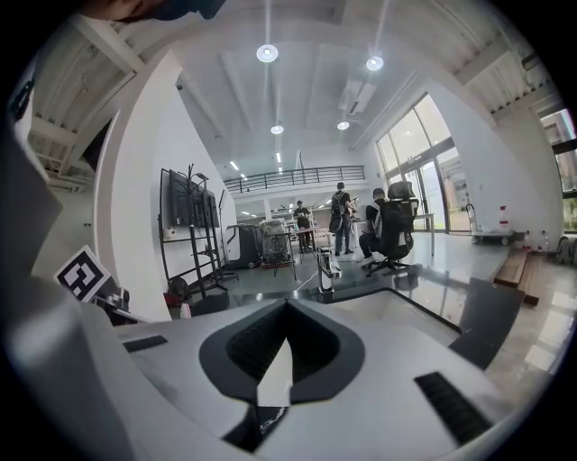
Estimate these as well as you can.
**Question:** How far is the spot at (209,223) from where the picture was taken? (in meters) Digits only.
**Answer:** 1.811

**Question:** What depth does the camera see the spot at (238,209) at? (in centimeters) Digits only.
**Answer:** 517.4

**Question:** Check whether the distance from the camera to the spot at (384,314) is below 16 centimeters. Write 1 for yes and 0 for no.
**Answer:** 0

